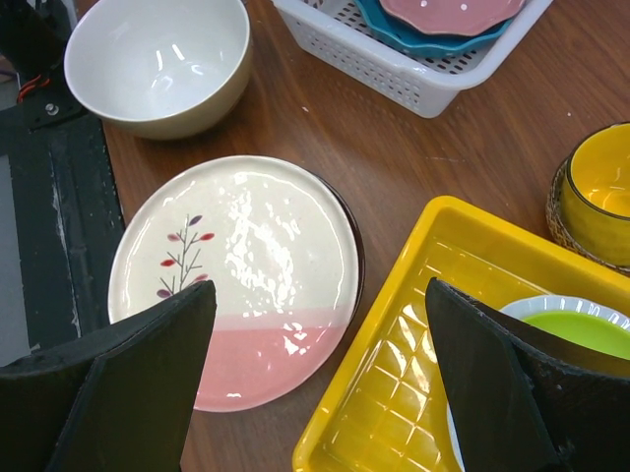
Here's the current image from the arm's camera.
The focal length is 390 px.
| the cream-pink plate at (250, 223) forward distance from tips along the approach axis | 13.8 cm |
| forward reach from fingertips to the yellow tray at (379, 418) | 1.2 cm |
| the yellow tray L/R of the jaws | Right |
| the cream-pink plate at (250, 223) left/right of gripper | Left |
